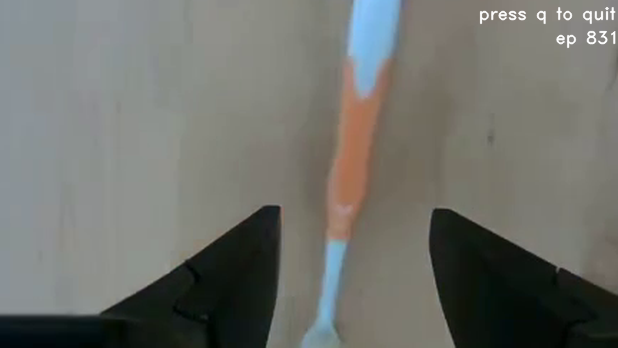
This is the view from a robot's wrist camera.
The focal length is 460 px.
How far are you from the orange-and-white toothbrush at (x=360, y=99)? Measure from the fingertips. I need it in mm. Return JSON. {"result_mm": 58}
